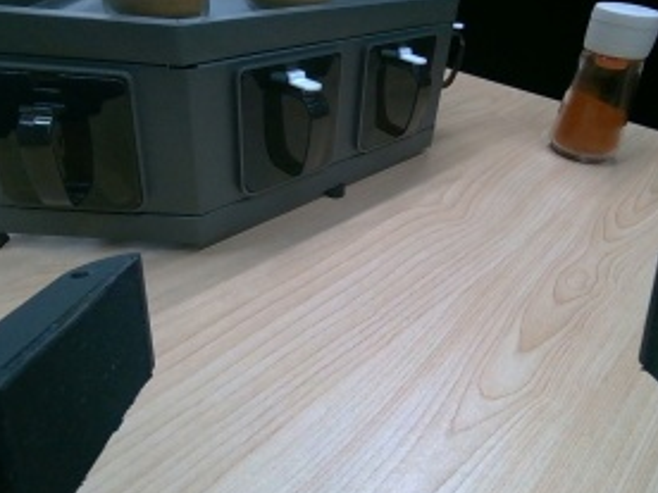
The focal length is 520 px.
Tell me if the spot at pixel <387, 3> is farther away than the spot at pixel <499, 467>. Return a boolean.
true
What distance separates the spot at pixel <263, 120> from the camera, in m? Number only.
0.317
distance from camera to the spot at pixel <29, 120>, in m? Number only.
0.260
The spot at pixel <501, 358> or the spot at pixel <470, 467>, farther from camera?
spot at pixel <501, 358>
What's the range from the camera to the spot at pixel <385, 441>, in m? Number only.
0.222
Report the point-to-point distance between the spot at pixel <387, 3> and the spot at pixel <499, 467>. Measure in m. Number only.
0.295
